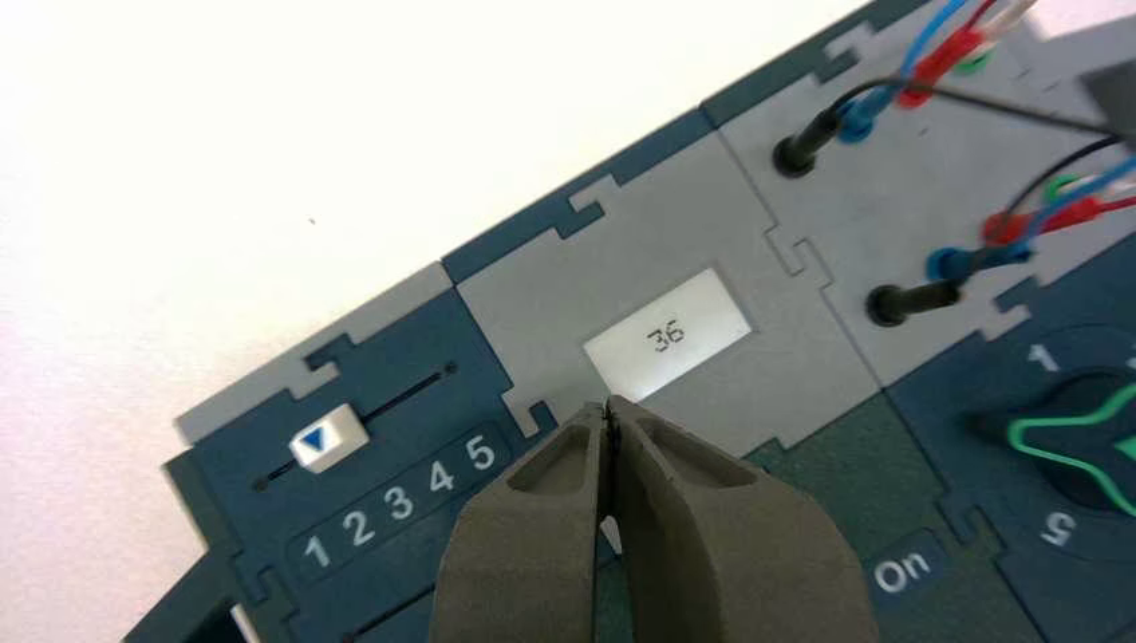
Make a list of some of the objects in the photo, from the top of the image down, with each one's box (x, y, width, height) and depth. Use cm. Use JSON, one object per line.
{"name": "modular control panel board", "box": [127, 0, 1009, 643], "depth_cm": 18.1}
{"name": "red cable plug", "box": [896, 29, 89, 80], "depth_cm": 16.1}
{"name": "black cable plug", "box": [773, 110, 68, 68], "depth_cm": 18.2}
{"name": "red cable plug", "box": [982, 197, 137, 48], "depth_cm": 15.6}
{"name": "blue cable plug", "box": [926, 245, 107, 36], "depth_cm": 18.0}
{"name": "black cable plug", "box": [865, 280, 97, 47], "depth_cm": 17.8}

